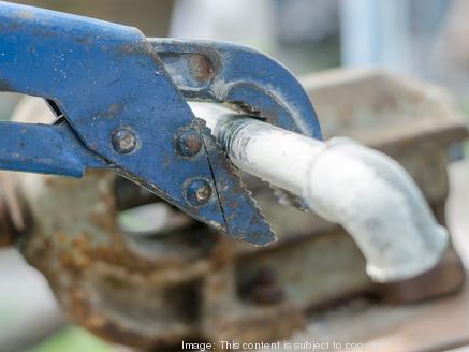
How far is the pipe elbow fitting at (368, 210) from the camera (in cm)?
60.7
